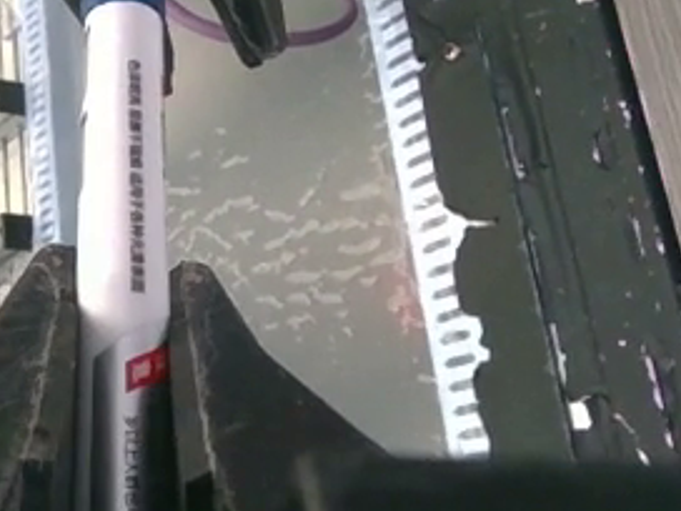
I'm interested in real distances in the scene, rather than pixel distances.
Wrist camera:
How much distance lies between point column 399, row 437 and point column 6, row 36, point to point?
=> 0.538 metres.
Estimate the true distance between point column 549, row 164 and point column 18, row 444.
=> 0.435 metres.
Work out how far point column 51, row 68 is from the camera's viewpoint.
=> 0.826 metres.
Estimate how far from the lens point column 16, row 214 is.
=> 0.846 metres.
Which lies at a shorter distance from the camera: point column 58, row 359 or point column 6, row 36?
=> Point column 58, row 359.
Please report the distance between the lens and point column 399, row 437.
=> 0.548 metres.
the depth at point column 18, row 444?
=> 0.081 metres.
What is the distance between the camera and point column 549, row 164?
=> 0.497 metres.
